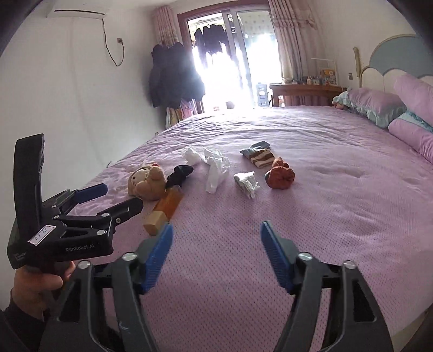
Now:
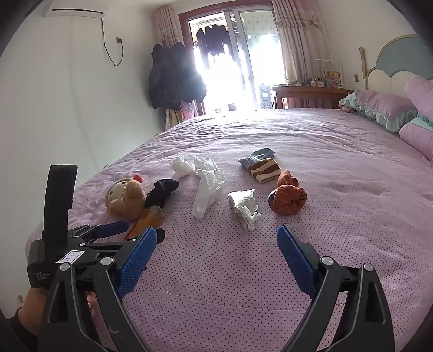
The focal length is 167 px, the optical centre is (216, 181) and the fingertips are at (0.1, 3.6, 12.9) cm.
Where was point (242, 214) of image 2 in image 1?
[246, 186]
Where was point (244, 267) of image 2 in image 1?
[249, 223]
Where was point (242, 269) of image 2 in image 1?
[248, 224]
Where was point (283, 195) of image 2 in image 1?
[276, 173]
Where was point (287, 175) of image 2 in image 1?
[279, 160]
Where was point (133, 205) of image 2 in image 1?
[156, 185]
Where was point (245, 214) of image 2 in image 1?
[248, 186]
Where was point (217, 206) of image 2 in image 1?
[225, 183]
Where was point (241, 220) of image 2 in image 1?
[245, 191]
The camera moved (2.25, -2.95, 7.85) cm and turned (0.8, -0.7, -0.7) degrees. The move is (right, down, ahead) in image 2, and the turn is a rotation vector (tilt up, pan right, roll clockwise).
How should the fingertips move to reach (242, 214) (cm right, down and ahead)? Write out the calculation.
Same point in image 1: (246, 186)
Lens distortion: small
Corrected for the turn = (246, 186) rotated by (-0.8, 0.7, 0.7) degrees = (248, 189)
Shift in y = 189 − 214 = -25 px
Pixels from centre = 189 − 181 = 8 px
Depth = (focal length × move down − pixels from centre × move ahead) ÷ shift = (167 × (-2.95) − 8 × 7.85) ÷ (-25) = (-492.65 − 62.8) ÷ (-25) = -555.45 ÷ (-25) = 22.2 cm
Right of the camera = (x − centre x) × depth ÷ focal length = (242 − 216) × 22.2 ÷ 167 = 3.5 cm
Down from the camera = (y − centre y) × depth ÷ focal length = (214 − 181) × 22.2 ÷ 167 = 4.4 cm
Offset = (right, down, depth) − fingertips = (3.5, 4.4, 22.2) − (0.1, 3.6, 12.9) = (3.4, 0.8, 9.3) cm
Would the fingertips close on that exact spot? no
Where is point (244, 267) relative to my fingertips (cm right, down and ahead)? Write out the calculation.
Same point in image 1: (249, 223)
Lens distortion: too large to triangulate
Estimated depth ≈ 17.2 cm
Right of the camera ≈ 3.2 cm
Down from the camera ≈ 9.9 cm
Offset = (right, down, depth) − fingertips = (3.2, 9.9, 17.2) − (0.1, 3.6, 12.9) = (3.1, 6.3, 4.3) cm
Would the fingertips close on that exact spot? no
